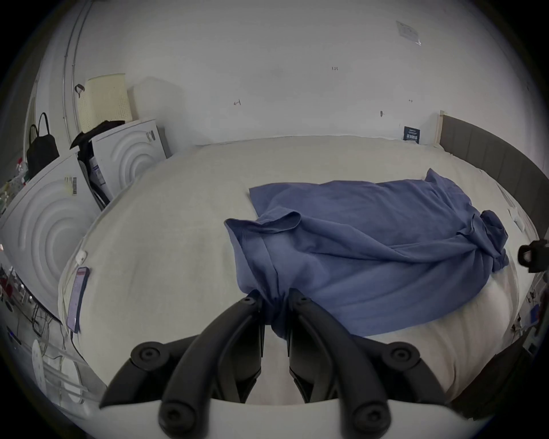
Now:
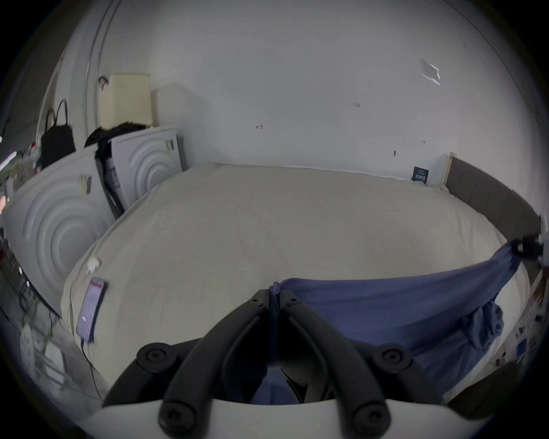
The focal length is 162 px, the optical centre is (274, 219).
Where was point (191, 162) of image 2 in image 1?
[174, 149]
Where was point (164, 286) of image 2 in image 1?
[137, 257]
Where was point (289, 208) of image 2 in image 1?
[269, 167]
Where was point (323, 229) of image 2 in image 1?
[305, 180]
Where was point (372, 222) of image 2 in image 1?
[362, 171]
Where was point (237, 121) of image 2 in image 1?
[215, 102]
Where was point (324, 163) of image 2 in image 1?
[309, 130]
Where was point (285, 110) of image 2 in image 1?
[262, 83]
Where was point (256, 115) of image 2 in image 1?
[233, 93]
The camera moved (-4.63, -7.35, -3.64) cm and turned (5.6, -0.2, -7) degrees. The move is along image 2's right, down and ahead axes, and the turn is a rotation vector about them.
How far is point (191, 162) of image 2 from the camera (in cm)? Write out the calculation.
Match in image 1: (174, 149)
Lens distortion: too large to triangulate
Depth ≈ 118.0 cm
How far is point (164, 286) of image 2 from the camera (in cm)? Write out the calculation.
Match in image 1: (137, 257)
Lens distortion: too large to triangulate
Depth ≈ 26.2 cm
